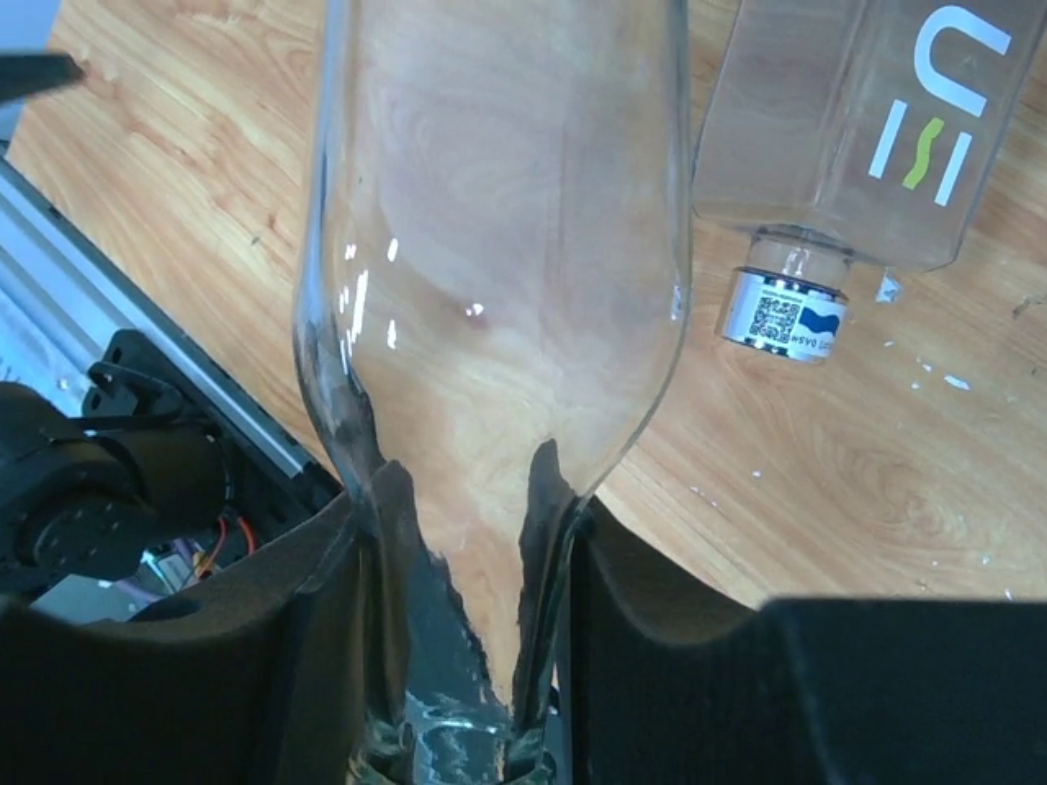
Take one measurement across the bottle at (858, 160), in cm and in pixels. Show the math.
Physical size ≈ 7.6 cm
Edges: (708, 113), (977, 197)
Size in pixels = √((977 − 708)² + (197 − 113)²) = 282 px
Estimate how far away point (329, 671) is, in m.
0.089
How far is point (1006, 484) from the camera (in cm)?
25.1
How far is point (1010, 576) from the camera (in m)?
0.253
